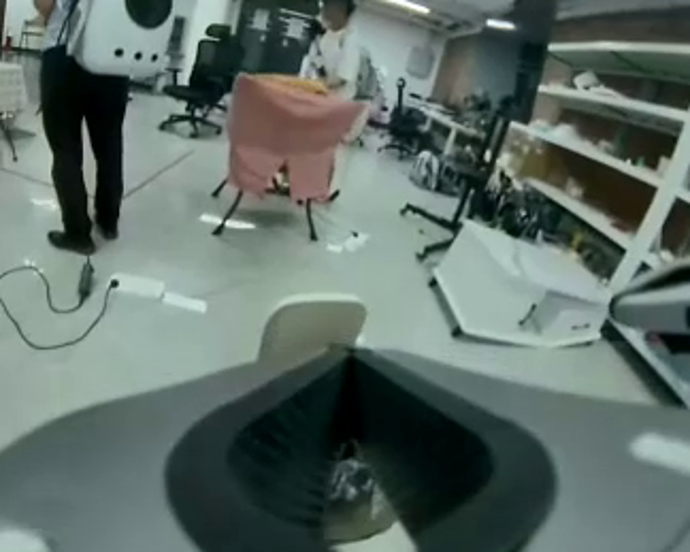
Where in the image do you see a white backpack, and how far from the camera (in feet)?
(94, 43), 2.2 feet
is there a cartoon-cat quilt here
No.
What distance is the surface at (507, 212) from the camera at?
About 8.8 feet.
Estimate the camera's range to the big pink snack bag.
No big pink snack bag in this image.
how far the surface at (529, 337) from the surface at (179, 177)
About 7.9 feet.
